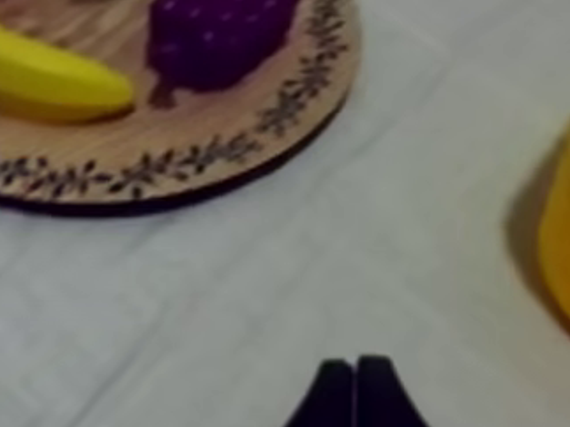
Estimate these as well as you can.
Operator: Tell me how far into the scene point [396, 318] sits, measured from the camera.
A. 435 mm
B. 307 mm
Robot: B
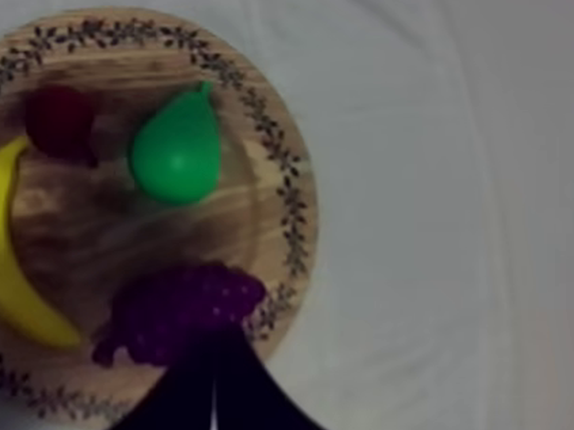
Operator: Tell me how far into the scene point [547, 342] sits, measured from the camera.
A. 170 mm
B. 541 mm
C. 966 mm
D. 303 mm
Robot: B
